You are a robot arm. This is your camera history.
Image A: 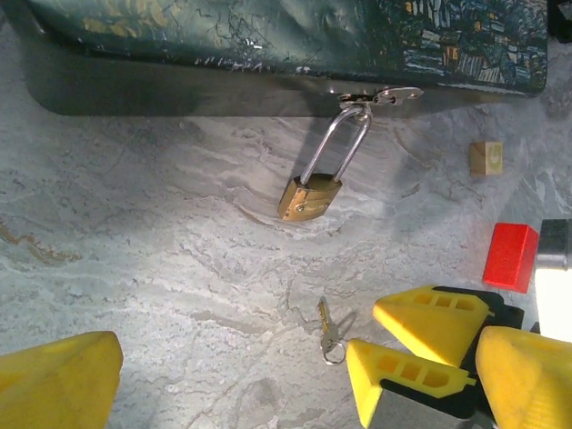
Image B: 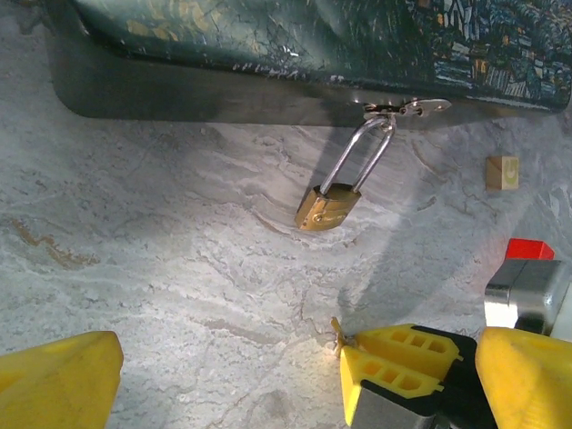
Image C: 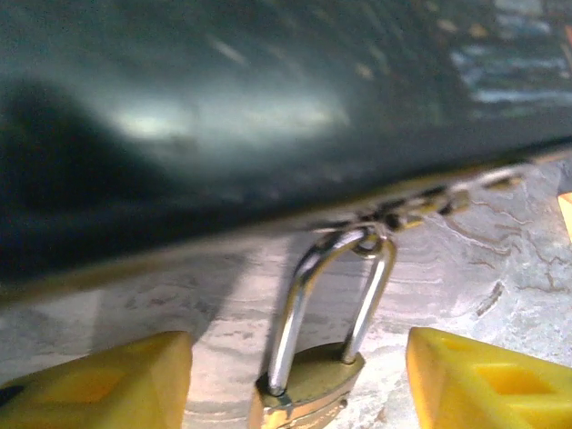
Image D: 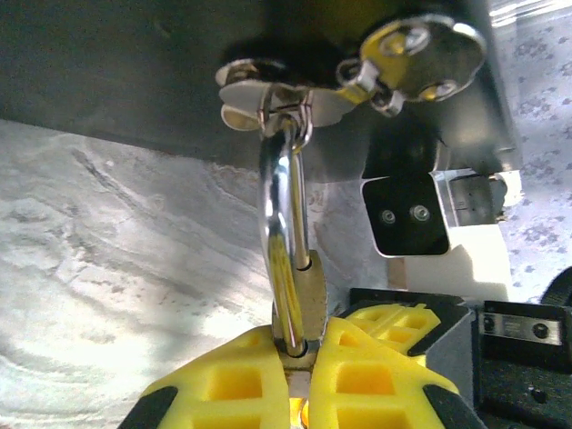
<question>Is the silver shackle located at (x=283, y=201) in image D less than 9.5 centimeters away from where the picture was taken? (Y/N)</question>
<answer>Y</answer>
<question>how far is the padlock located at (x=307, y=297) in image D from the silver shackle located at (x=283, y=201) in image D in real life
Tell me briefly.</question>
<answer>Just about 3.1 centimeters.</answer>
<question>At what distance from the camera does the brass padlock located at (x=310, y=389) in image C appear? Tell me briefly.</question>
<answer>Looks like 8.6 centimeters.</answer>
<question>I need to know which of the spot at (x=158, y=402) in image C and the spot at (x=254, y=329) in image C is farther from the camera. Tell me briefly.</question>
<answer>I think the spot at (x=254, y=329) in image C.</answer>
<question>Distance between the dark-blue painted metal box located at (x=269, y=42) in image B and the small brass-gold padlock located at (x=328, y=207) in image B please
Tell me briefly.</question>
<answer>The distance is about 10.7 centimeters.</answer>
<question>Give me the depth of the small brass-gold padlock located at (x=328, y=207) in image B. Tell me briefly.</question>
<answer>I'd estimate 18.5 centimeters.</answer>
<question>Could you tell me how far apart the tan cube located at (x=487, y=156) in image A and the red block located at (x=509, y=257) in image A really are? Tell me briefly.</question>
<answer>Close to 9.8 centimeters.</answer>
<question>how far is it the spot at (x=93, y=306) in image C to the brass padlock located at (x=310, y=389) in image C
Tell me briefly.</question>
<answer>It's about 5.8 centimeters.</answer>
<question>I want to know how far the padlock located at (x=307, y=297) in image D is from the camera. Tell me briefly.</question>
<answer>Roughly 8.1 centimeters from the viewpoint.</answer>
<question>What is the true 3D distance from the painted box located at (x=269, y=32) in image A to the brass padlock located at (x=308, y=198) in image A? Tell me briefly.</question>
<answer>Around 10.1 centimeters, point to point.</answer>
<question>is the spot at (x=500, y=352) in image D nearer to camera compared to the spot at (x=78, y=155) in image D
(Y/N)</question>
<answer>N</answer>
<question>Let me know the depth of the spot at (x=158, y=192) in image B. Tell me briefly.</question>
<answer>Its depth is about 15.9 centimeters.</answer>
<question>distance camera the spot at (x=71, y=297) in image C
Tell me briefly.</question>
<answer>8.9 centimeters, roughly.</answer>
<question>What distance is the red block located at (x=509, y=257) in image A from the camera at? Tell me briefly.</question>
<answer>The camera is 32.7 centimeters from the red block located at (x=509, y=257) in image A.</answer>
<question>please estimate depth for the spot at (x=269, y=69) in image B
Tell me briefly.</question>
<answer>Maybe 9.0 centimeters.</answer>
